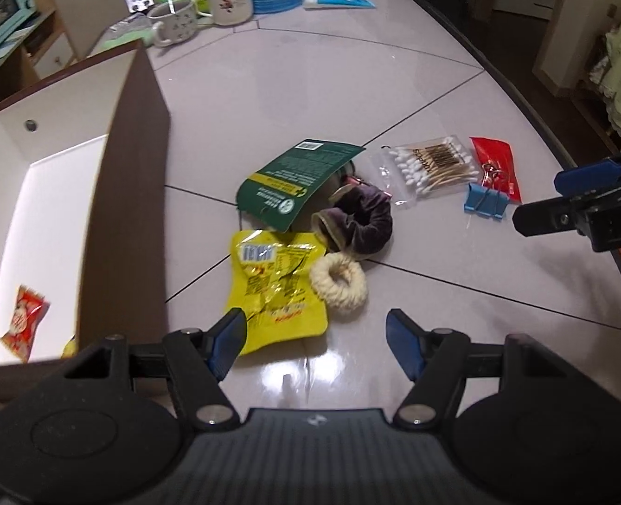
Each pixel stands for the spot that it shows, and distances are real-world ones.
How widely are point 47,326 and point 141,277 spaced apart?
0.482ft

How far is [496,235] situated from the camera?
0.959 feet

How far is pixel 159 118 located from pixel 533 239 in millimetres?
418

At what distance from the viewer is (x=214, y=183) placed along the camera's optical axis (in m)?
0.33

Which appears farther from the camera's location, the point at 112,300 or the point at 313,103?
the point at 313,103

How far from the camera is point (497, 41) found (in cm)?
186.8

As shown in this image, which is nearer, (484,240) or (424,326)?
(424,326)

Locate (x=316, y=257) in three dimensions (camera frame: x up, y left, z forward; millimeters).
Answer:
(-4, -4, 275)

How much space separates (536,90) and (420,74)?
5.973 feet

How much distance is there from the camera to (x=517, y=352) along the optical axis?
7.7 cm

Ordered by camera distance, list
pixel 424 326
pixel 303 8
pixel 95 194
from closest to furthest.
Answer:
pixel 95 194 < pixel 424 326 < pixel 303 8

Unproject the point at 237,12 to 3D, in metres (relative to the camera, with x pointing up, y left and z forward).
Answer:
(0.420, 0.132, 0.493)

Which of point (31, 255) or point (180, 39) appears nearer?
point (31, 255)

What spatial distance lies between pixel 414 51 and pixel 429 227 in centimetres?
32.8

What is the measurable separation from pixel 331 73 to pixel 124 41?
41.4 cm

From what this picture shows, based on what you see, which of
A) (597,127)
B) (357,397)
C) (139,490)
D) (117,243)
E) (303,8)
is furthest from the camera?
(597,127)

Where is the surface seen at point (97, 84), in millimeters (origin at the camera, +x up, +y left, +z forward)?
(194, 254, 316)

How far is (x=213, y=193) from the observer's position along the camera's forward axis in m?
0.33

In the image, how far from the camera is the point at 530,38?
195.0cm

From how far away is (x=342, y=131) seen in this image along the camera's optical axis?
0.36m

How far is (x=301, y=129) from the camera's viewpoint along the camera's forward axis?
36.7cm

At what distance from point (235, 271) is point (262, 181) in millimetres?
90

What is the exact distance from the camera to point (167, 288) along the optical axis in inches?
11.02
